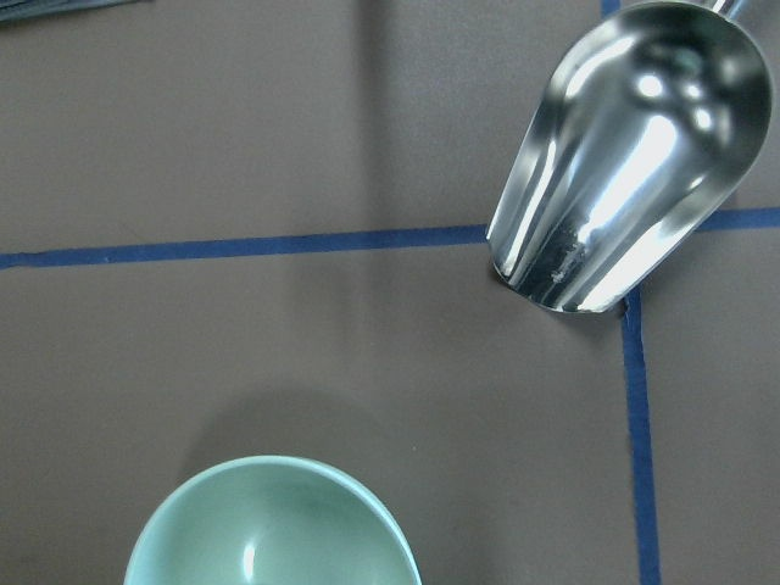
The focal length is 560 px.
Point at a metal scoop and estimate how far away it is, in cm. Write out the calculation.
Position in the image: (646, 134)
Opposite edges: (551, 77), (697, 224)
Span in pixels = sqrt((697 - 551)^2 + (224 - 77)^2) = 207 px
Actual span ≈ 9.5 cm
Distance from the camera = focal length * actual span / span in pixels = 560 * 9.5 / 207 = 25.7 cm
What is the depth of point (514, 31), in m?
0.306
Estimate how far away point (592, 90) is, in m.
0.268
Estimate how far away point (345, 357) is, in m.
0.304
